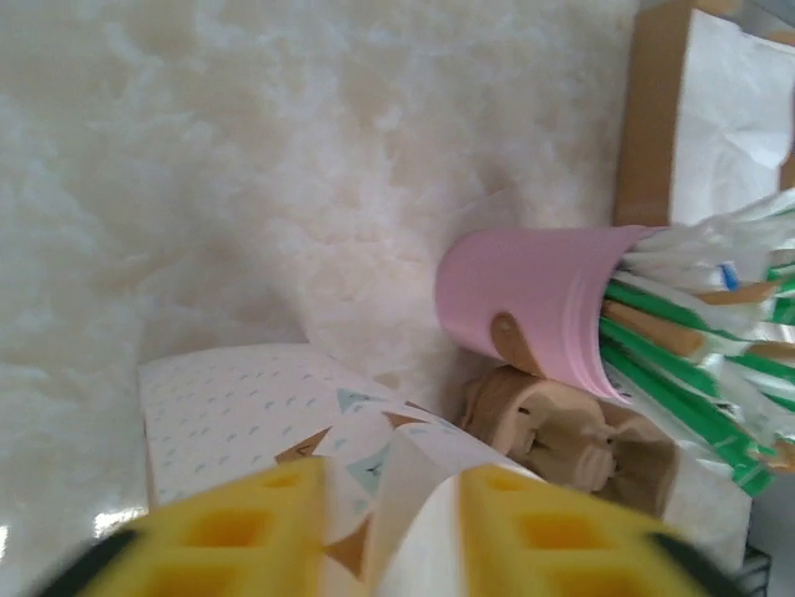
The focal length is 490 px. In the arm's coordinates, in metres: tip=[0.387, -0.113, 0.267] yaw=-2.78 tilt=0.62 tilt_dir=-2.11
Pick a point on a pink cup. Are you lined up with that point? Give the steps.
Pink cup: at (542, 276)
Spot straight below the gripper: (393, 481)
Offset right in the image ≈ 0.177 m
Offset up in the image ≈ 0.033 m
Image right, in the arm's axes = (cos(yaw), sin(yaw)) = (cos(-2.78), sin(-2.78)) = (-0.935, -0.354)
Image up, in the arm's axes = (-sin(yaw), cos(yaw)) = (0.354, -0.935)
Move = offset right * image right + offset up * image up = 0.177 * (-0.935, -0.354) + 0.033 * (0.354, -0.935) = (-0.154, -0.094) m
Goal = tip + move = (0.387, -0.113) + (-0.154, -0.094) = (0.233, -0.207) m
Distance to move = sqrt((-0.154)^2 + (-0.094)^2) = 0.180 m
Lined up (within 0.02 m)? 0.180 >= 0.02, so no
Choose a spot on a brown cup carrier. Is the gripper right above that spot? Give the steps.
Brown cup carrier: at (580, 442)
Spot straight below the gripper: (393, 481)
Offset right in the image ≈ 0.265 m
Offset up in the image ≈ -0.099 m (measured in the arm's xy plane; from this camera angle, the point appears above the landing spot)
Image right, in the arm's axes = (cos(yaw), sin(yaw)) = (cos(-2.78), sin(-2.78)) = (-0.935, -0.354)
Image up, in the arm's axes = (-sin(yaw), cos(yaw)) = (0.354, -0.935)
Move = offset right * image right + offset up * image up = 0.265 * (-0.935, -0.354) + (-0.099) * (0.354, -0.935) = (-0.283, -0.001) m
Goal = tip + move = (0.387, -0.113) + (-0.283, -0.001) = (0.104, -0.114) m
Distance to move = sqrt((-0.283)^2 + (-0.001)^2) = 0.283 m
Lined up (within 0.02 m)? 0.283 >= 0.02, so no
